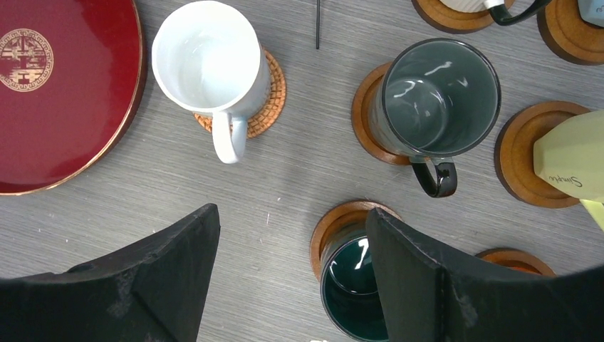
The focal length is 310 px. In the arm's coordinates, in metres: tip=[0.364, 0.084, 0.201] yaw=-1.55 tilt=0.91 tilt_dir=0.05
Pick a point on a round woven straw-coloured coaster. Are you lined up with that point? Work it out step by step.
Round woven straw-coloured coaster: pixel (261, 121)
Spot straight below the gripper: (301, 196)
Offset right in the image ≈ -0.042 m
Offset up in the image ≈ 0.081 m
Image right, in the arm's axes = (cos(yaw), sin(yaw)) = (cos(-1.55), sin(-1.55)) = (0.021, -1.000)
Image up, in the arm's axes = (-sin(yaw), cos(yaw)) = (1.000, 0.021)
Move = offset right * image right + offset up * image up = -0.042 * (0.021, -1.000) + 0.081 * (1.000, 0.021) = (0.080, 0.044) m
Goal = tip + move = (0.364, 0.084) + (0.080, 0.044) = (0.444, 0.128) m
Length of the move = sqrt(0.080^2 + 0.044^2) = 0.091 m
Lined up (within 0.02 m)? 0.091 >= 0.02, so no
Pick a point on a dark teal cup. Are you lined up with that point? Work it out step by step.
Dark teal cup: pixel (349, 286)
Spot straight below the gripper: (301, 196)
Offset right in the image ≈ 0.050 m
Offset up in the image ≈ -0.094 m
Image right, in the arm's axes = (cos(yaw), sin(yaw)) = (cos(-1.55), sin(-1.55)) = (0.021, -1.000)
Image up, in the arm's axes = (-sin(yaw), cos(yaw)) = (1.000, 0.021)
Move = offset right * image right + offset up * image up = 0.050 * (0.021, -1.000) + (-0.094) * (1.000, 0.021) = (-0.093, -0.052) m
Goal = tip + move = (0.364, 0.084) + (-0.093, -0.052) = (0.271, 0.032) m
Length of the move = sqrt((-0.093)^2 + (-0.052)^2) = 0.107 m
Lined up (within 0.02 m)? 0.107 >= 0.02, so no
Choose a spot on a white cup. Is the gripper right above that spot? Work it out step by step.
White cup: pixel (208, 58)
Spot straight below the gripper: (301, 196)
Offset right in the image ≈ -0.092 m
Offset up in the image ≈ 0.140 m
Image right, in the arm's axes = (cos(yaw), sin(yaw)) = (cos(-1.55), sin(-1.55)) = (0.021, -1.000)
Image up, in the arm's axes = (-sin(yaw), cos(yaw)) = (1.000, 0.021)
Move = offset right * image right + offset up * image up = -0.092 * (0.021, -1.000) + 0.140 * (1.000, 0.021) = (0.138, 0.095) m
Goal = tip + move = (0.364, 0.084) + (0.138, 0.095) = (0.502, 0.179) m
Length of the move = sqrt(0.138^2 + 0.095^2) = 0.168 m
Lined up (within 0.02 m)? 0.168 >= 0.02, so no
